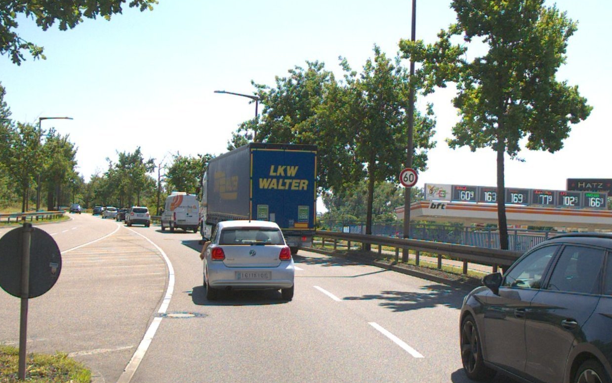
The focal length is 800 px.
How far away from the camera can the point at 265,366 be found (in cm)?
849

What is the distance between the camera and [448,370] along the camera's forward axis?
8.33 m

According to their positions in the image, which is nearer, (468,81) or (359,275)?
(468,81)

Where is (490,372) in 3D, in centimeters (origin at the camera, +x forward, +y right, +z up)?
(766, 179, -167)

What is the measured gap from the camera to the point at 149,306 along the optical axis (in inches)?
541

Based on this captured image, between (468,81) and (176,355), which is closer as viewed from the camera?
(176,355)

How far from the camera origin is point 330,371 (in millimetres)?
8258

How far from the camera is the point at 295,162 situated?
2955cm

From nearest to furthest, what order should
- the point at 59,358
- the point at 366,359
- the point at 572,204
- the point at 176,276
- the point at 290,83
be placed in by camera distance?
the point at 59,358 < the point at 366,359 < the point at 176,276 < the point at 290,83 < the point at 572,204

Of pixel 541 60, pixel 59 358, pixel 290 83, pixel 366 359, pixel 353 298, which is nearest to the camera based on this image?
pixel 59 358

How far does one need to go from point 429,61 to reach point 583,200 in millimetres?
35803

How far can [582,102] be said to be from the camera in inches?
764

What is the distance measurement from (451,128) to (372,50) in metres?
9.26

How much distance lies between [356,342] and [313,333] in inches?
41.5

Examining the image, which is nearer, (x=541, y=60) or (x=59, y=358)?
(x=59, y=358)

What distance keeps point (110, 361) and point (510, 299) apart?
438 cm

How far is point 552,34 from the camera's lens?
17.6 meters

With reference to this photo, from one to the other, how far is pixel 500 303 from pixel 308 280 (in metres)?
12.0

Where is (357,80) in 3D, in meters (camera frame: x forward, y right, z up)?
(31.09, 2.00, 4.09)

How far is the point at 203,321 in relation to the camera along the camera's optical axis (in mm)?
11873

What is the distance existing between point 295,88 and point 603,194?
71.3ft

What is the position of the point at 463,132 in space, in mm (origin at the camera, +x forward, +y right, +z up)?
(18579, 3650, 1293)

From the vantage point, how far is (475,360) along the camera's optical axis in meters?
7.95
